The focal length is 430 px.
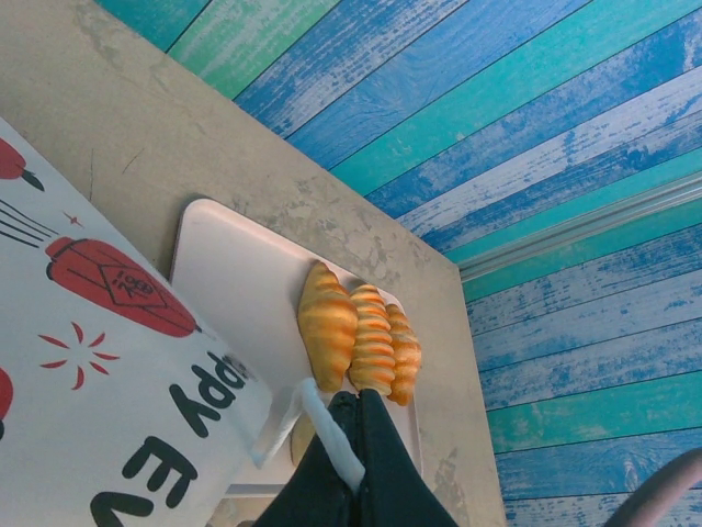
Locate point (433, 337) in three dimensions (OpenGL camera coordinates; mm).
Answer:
(141, -128, -748)

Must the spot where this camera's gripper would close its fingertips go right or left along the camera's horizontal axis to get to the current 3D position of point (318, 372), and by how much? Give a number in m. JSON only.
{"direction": "left", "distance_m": 0.039}

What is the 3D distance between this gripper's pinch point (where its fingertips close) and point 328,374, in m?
0.39

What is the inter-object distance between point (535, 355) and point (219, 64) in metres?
0.75

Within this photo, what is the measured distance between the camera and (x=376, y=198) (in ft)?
2.51

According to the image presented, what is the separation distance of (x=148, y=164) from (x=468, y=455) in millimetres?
633

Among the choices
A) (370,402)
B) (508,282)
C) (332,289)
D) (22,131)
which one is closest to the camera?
(370,402)

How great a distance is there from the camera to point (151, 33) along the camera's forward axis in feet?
1.56

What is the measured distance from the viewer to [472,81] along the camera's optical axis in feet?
1.88

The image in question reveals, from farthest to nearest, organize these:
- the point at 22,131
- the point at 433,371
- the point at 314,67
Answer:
1. the point at 433,371
2. the point at 314,67
3. the point at 22,131

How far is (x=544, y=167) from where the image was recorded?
73.0cm

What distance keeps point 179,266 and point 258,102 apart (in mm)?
285

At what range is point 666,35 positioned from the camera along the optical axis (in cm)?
53.0

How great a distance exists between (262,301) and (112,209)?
6.62 inches

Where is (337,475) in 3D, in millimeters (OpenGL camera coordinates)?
(-2, -30, -61)

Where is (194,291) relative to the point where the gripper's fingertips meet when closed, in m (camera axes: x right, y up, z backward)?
(-0.146, 0.008, -0.297)

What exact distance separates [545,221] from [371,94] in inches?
19.41

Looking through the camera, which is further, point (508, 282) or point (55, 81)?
point (508, 282)

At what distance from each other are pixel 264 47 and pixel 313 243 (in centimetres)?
24.3

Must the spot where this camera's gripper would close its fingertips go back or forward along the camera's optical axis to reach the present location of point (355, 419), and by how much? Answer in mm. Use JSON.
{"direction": "back", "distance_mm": 18}

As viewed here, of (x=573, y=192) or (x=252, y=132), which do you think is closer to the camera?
(x=252, y=132)

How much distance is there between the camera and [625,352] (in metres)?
0.75

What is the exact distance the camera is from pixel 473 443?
725 mm

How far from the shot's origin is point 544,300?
0.88 m

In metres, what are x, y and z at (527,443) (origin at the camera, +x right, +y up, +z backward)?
(0.327, -0.336, -0.799)

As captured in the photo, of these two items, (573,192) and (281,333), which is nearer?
(281,333)

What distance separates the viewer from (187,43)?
0.49m
